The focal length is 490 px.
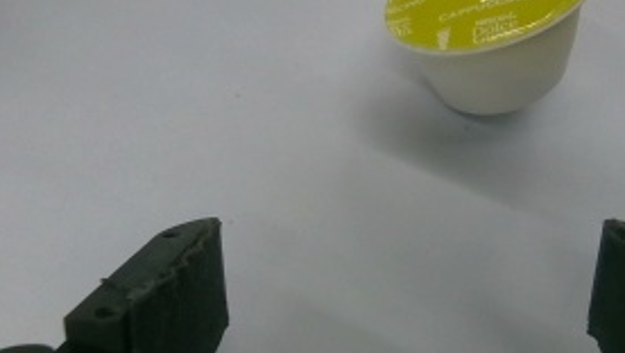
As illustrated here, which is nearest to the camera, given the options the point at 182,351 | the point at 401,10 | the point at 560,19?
the point at 182,351

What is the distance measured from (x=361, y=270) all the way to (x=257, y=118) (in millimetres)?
56

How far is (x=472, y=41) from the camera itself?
11.1cm

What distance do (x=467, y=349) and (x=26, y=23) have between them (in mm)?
168

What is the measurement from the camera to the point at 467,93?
0.126 metres

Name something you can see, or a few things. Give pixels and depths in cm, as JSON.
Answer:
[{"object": "yellow-lidded coffee capsule", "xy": [494, 26], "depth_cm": 11.2}]

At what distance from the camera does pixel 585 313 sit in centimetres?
11.6

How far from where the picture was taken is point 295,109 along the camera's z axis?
0.150m

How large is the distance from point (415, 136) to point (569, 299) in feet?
0.202

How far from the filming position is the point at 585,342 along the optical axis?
0.370 ft

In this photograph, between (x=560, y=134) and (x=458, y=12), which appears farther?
(x=560, y=134)

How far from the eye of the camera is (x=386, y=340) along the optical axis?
11.6cm

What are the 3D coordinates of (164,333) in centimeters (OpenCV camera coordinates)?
(-2.1, 2.3, 7.2)

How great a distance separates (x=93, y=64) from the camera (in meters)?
0.162

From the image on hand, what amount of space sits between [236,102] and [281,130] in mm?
17

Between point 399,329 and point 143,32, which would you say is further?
point 143,32

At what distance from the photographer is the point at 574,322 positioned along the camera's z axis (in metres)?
0.115

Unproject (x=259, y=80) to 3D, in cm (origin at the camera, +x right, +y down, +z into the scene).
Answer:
(-1.6, -2.9, 15.6)
